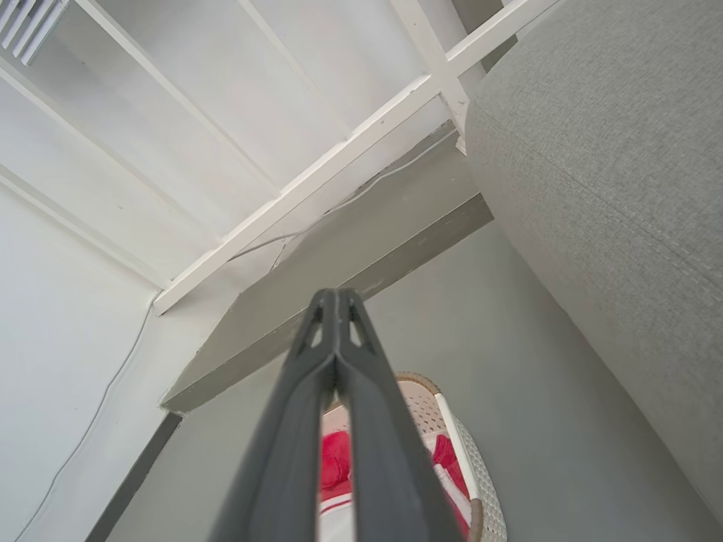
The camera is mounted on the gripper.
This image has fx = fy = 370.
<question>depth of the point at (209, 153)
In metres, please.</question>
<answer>0.944</answer>
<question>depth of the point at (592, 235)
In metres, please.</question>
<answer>0.258</answer>
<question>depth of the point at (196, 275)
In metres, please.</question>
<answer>0.873</answer>
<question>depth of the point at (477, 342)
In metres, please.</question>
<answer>0.601</answer>
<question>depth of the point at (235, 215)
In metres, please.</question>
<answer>1.041</answer>
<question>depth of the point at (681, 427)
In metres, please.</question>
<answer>0.239</answer>
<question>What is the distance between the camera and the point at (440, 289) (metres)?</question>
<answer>0.711</answer>
